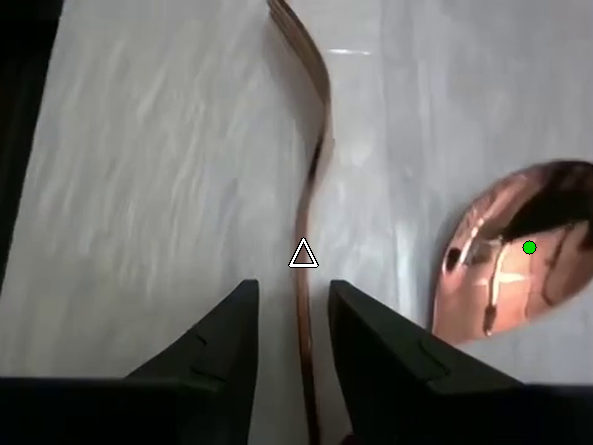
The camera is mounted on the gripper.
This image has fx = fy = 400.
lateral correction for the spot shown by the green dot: Right
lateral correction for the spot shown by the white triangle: Right: 0.2 cm
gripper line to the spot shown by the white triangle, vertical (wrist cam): Up: 0.9 cm
